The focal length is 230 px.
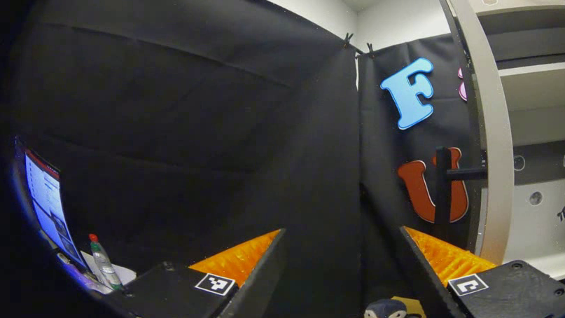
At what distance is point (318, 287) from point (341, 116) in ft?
2.808

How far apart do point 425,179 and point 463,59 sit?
0.653m

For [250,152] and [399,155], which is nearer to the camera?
[250,152]

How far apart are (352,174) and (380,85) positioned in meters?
0.525

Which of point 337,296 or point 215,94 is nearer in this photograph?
point 215,94

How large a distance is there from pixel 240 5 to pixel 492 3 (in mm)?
781

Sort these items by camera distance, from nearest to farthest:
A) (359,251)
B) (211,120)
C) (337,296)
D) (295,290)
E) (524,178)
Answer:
(524,178) → (211,120) → (295,290) → (337,296) → (359,251)

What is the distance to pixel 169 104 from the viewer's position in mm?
542

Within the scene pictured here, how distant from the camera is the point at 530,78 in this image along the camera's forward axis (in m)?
0.182

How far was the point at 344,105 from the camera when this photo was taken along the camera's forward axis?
97.6 centimetres

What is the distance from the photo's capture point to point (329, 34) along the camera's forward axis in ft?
3.009

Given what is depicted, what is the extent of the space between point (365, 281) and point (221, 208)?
0.845 m

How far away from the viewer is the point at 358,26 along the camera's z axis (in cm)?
159.8

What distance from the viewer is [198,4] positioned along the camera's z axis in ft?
1.723

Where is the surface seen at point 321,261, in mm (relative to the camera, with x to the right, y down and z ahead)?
(127, 476, 816)

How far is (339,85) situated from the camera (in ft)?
3.155

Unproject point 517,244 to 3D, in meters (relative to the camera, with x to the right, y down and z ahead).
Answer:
(0.549, 0.292, 0.287)

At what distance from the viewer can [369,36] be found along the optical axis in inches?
59.23

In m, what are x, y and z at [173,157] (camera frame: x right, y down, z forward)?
(-0.299, 0.006, 0.557)

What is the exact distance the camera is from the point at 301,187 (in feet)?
2.611

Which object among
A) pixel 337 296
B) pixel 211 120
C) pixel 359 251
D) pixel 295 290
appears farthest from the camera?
pixel 359 251

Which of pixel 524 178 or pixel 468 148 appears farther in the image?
pixel 468 148

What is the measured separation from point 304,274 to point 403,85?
1035 millimetres
